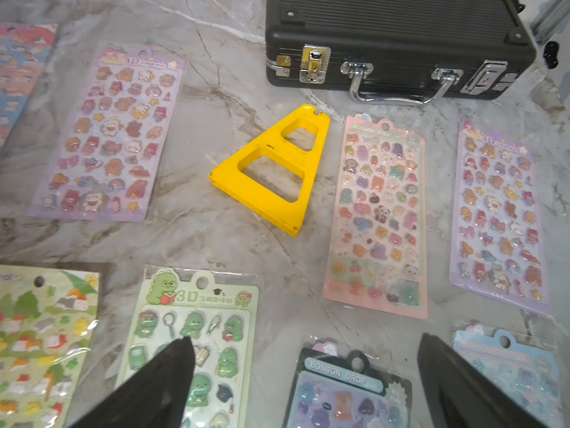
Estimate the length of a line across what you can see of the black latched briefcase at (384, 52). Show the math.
Actual size ≈ 29.6 cm
Endpoints: (265, 52), (538, 52)
Size in pixels = 538 - 265 = 273 px
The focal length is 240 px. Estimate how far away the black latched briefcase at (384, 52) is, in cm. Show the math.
Distance = focal length × actual size / size in pixels = 240 × 29.6 / 273 = 26.0 cm
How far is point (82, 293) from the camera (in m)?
0.185
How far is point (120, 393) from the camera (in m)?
0.066
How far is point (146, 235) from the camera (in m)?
0.210
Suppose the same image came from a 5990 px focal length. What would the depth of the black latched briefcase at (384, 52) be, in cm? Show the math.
Distance = focal length × actual size / size in pixels = 5990 × 29.6 / 273 = 649.5 cm
